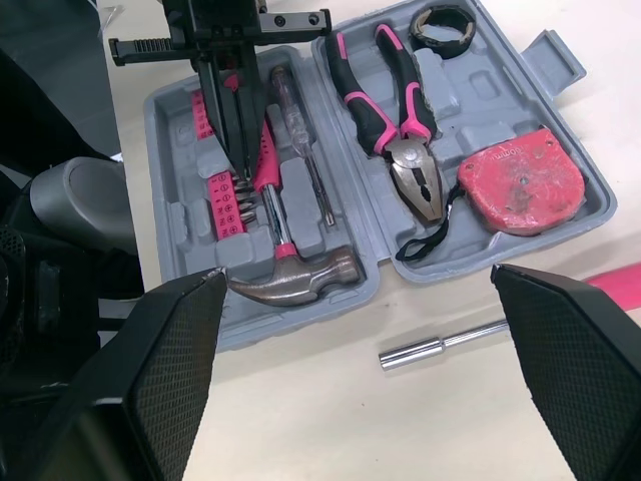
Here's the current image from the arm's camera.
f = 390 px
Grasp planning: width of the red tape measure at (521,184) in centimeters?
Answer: 5.8 centimetres.
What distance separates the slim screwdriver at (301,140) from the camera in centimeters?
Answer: 25.3 centimetres.
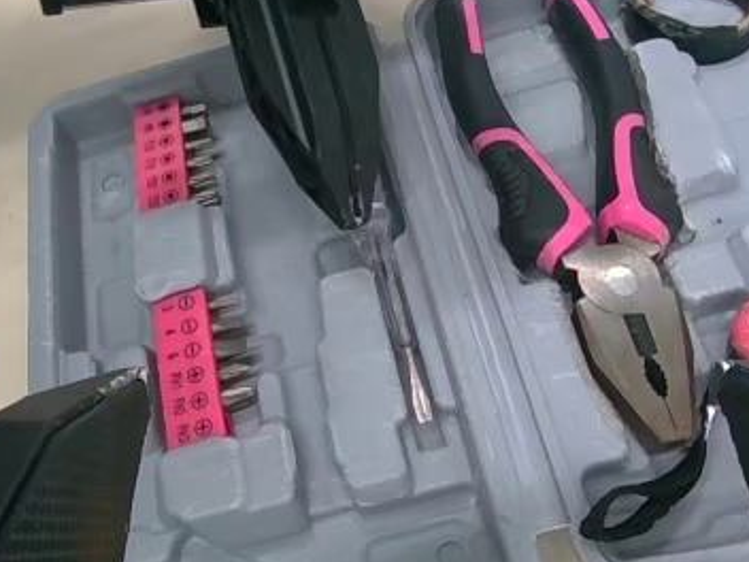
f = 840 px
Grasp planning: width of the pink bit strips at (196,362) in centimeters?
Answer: 1.6 centimetres.
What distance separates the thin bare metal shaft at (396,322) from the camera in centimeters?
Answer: 22.2 centimetres.
